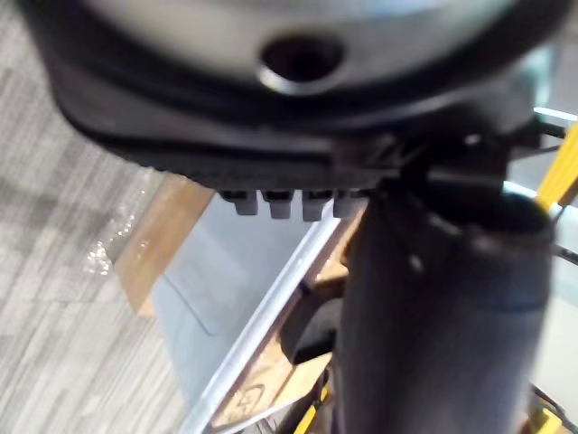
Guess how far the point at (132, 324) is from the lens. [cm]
99.2

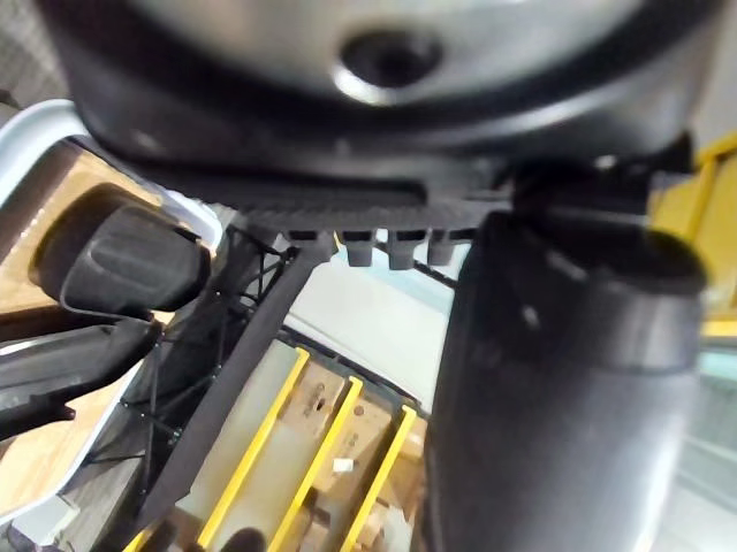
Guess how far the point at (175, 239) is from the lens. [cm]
53.2

